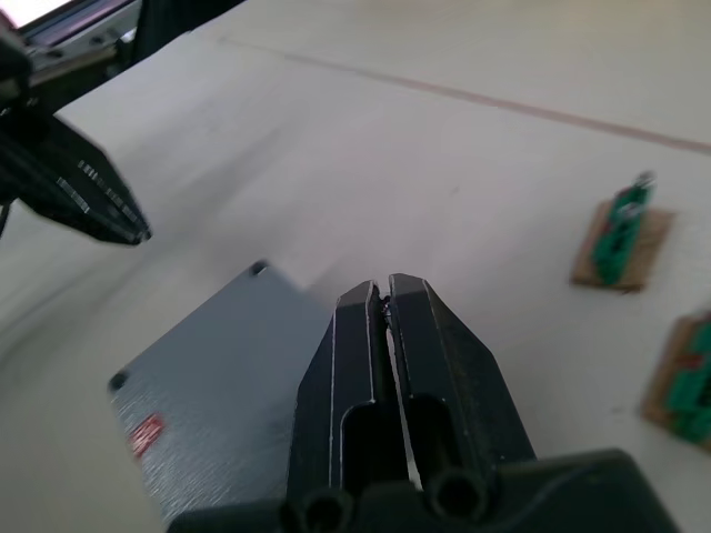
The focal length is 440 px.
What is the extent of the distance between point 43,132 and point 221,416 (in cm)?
14.3

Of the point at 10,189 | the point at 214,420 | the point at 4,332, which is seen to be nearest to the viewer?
the point at 214,420

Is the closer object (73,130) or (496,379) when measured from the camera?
(496,379)

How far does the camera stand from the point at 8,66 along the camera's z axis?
151mm

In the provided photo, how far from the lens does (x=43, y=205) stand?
0.175m

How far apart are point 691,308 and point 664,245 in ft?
0.097

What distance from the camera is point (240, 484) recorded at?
106 mm

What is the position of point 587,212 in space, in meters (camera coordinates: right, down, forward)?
(0.101, -0.024, 0.192)

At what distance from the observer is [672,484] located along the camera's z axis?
0.123 m

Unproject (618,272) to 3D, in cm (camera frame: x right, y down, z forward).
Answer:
(9.9, 0.2, 16.7)

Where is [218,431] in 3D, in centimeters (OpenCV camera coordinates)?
(-3.7, 4.3, 11.3)

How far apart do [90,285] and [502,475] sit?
0.239 m

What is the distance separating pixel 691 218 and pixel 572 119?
0.087m

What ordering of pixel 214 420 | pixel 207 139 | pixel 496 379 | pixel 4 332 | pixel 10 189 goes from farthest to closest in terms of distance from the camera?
pixel 207 139, pixel 4 332, pixel 10 189, pixel 214 420, pixel 496 379

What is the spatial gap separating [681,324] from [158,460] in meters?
0.172

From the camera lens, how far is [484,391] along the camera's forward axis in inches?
2.54

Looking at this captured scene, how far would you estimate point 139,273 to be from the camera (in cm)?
22.8

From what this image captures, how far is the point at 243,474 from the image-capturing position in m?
0.107

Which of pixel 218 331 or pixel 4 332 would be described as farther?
pixel 4 332

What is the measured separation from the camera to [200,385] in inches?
4.78

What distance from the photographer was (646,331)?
15.3cm

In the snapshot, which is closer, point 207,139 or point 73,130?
point 73,130

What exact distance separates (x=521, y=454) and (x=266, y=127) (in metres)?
0.295
